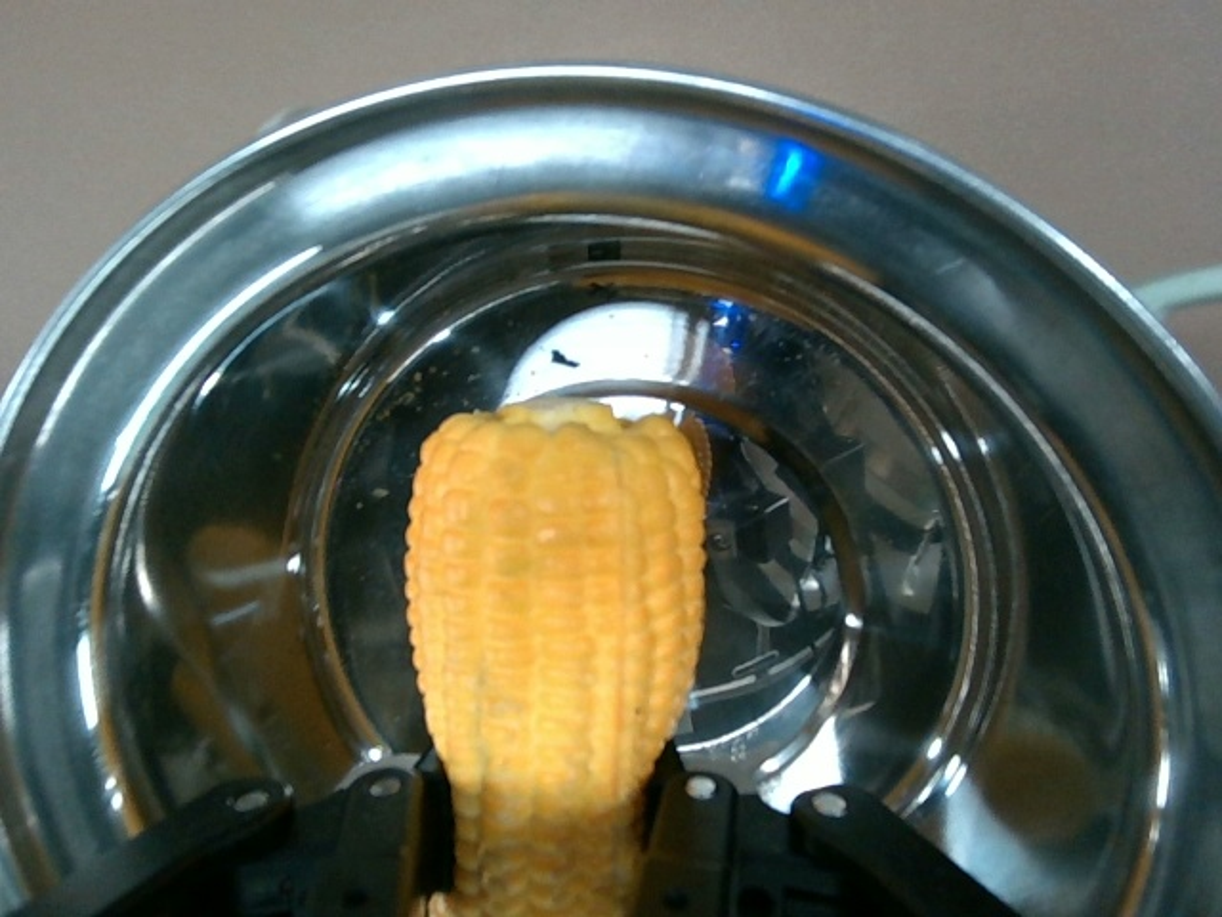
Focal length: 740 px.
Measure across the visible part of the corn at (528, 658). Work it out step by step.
Real size ≈ 4.6 cm
Edges: (415, 658), (695, 658)
Apparent size = 695 − 415 = 280 px
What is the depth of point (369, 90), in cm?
24.5
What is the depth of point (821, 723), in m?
0.196
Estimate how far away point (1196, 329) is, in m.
0.217
